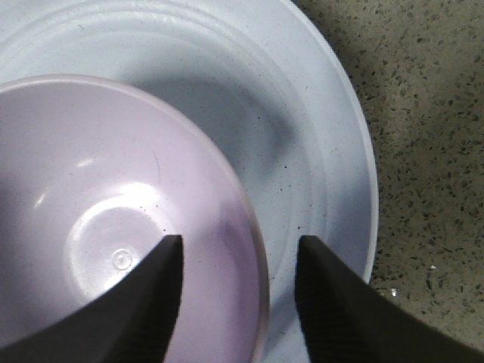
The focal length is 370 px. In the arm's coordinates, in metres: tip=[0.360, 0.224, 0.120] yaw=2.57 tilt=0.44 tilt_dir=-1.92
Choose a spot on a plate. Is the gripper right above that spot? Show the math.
Plate: pixel (246, 67)
Where the gripper would land: (242, 262)
Error right in the picture ≈ -0.003 m
Error up in the picture ≈ 0.079 m
Picture right, in the arm's axes = (cos(yaw), sin(yaw)) = (cos(2.57), sin(2.57)) = (-0.841, 0.541)
Picture up, in the arm's axes = (-sin(yaw), cos(yaw)) = (-0.541, -0.841)
Move = error right × picture right + error up × picture up = -0.003 × (-0.841, 0.541) + 0.079 × (-0.541, -0.841) = (-0.040, -0.068) m
New position = tip + move = (0.360, 0.224) + (-0.040, -0.068) = (0.320, 0.156) m
Length of the move = √((-0.040)² + (-0.068)²) = 0.079 m
Lined up (within 0.02 m)? 0.079 ≥ 0.02, so no
